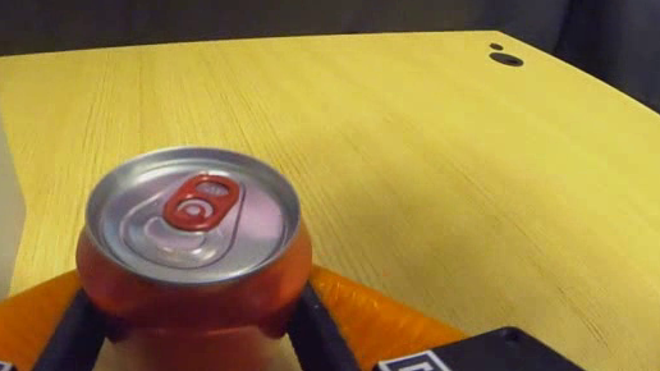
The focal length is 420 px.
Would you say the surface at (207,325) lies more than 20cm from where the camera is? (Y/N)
N.
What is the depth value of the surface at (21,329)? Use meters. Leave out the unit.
0.080
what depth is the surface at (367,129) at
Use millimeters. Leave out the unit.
365
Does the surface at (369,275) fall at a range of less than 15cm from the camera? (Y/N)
N.
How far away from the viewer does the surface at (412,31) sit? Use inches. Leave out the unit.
24.6
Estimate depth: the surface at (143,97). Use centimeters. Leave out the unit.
34.7
